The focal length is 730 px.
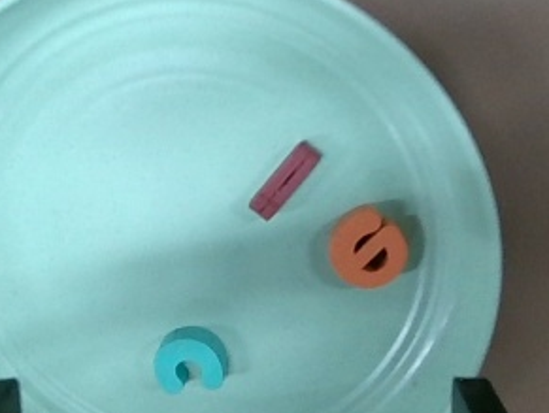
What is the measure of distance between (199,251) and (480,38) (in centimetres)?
11.7

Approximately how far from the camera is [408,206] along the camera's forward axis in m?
0.239

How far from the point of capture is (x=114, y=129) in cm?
23.9

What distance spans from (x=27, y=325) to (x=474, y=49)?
17.9cm

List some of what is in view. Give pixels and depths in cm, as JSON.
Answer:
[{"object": "pale green plate", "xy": [14, 131], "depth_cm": 23.8}]

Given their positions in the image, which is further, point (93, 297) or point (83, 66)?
point (93, 297)

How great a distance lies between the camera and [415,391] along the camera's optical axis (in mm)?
251

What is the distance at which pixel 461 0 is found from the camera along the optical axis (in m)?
0.225

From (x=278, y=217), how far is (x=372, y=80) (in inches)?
2.25

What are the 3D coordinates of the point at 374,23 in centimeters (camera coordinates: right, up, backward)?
(2.8, 5.1, -20.0)

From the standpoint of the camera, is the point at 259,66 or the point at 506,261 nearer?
the point at 259,66

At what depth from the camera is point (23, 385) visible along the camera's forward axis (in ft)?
0.869

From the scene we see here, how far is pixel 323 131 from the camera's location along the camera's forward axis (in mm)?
235

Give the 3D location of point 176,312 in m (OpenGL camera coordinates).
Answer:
(-0.034, -0.036, -0.260)

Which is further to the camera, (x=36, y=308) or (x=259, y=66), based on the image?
(x=36, y=308)

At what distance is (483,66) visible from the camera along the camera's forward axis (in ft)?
0.759

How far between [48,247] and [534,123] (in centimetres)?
16.9

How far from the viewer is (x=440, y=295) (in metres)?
0.243
